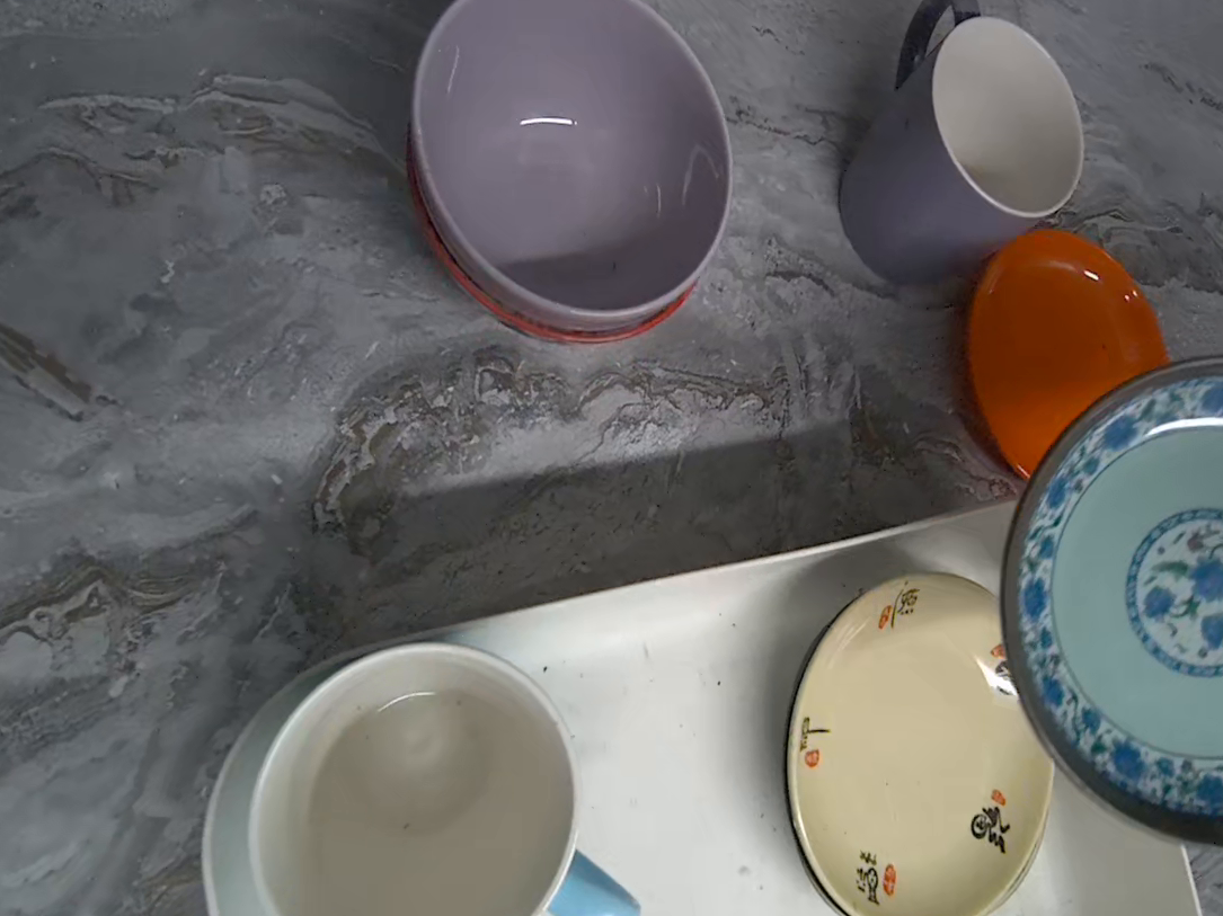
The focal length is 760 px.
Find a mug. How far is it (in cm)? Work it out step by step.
Position in the image: (935, 218)
Endpoints: (881, 115), (1069, 197)
Size in pixels = √((1069 - 881)² + (197 - 115)²) = 205 px
True size ≈ 9.5 cm
Distance = focal length · true size / size in pixels = 760 · 9.5 / 205 = 35.2 cm
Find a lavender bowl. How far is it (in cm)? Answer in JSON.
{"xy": [566, 105], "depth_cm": 30.6}
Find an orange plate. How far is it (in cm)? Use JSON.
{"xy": [1062, 321], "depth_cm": 45.0}
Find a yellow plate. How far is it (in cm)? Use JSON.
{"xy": [920, 767], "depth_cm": 36.5}
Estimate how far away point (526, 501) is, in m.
0.327
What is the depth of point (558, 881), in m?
0.208
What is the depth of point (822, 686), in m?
0.329
